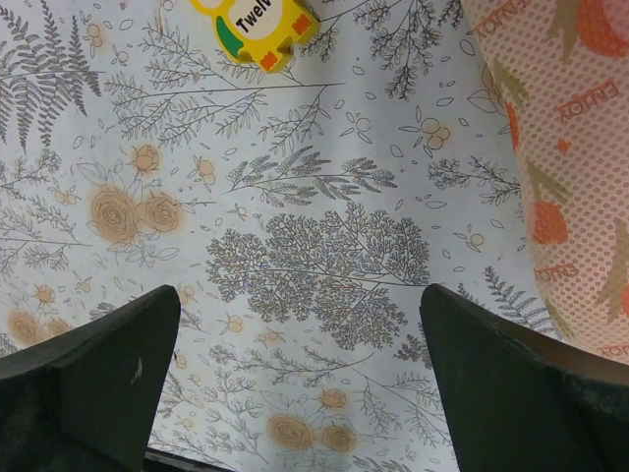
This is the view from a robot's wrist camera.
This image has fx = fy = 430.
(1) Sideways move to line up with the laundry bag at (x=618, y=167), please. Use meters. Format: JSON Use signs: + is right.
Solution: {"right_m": 0.13}
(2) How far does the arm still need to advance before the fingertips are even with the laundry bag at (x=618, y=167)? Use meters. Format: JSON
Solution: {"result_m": 0.05}
